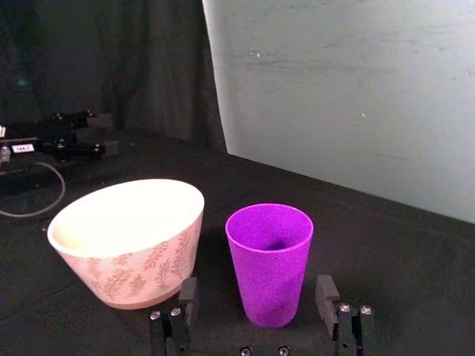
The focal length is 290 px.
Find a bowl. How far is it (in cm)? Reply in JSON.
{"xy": [127, 237], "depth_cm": 32.1}
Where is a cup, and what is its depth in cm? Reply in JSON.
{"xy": [269, 259], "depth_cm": 19.2}
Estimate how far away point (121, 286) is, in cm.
22.5
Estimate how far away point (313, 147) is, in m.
0.80
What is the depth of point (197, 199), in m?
0.29
